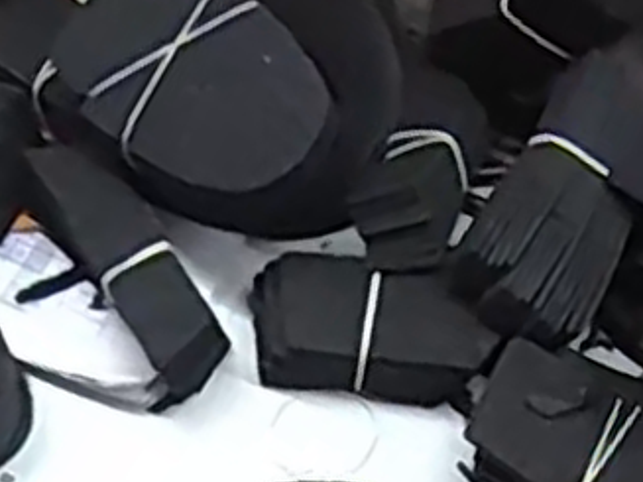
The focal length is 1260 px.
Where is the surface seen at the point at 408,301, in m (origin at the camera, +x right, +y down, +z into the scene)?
(0.041, 0.029, 0.603)

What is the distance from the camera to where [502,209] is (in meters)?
0.57

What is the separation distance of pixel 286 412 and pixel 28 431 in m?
0.12

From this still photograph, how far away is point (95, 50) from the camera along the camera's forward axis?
61.5 centimetres

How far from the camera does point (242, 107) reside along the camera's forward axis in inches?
22.95

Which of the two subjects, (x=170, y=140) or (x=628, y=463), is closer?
(x=628, y=463)

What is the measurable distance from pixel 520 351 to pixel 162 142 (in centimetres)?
19.2

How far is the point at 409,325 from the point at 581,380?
0.09m

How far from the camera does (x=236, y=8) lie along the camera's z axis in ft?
2.02

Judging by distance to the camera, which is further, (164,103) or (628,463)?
(164,103)

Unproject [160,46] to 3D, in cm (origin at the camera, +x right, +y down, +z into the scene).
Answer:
(-7.5, -9.1, 60.9)

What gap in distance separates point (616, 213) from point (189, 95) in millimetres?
205

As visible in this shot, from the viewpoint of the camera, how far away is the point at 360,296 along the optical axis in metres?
0.60

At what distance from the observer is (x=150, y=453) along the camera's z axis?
60.6cm

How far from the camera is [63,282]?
0.64m

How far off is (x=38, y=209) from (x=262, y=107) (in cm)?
13.3

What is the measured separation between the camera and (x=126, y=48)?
612mm

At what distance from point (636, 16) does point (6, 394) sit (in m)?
0.33

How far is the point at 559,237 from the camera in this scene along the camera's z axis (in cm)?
56.9

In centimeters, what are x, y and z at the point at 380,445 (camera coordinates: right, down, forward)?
(2.8, 9.8, 60.6)
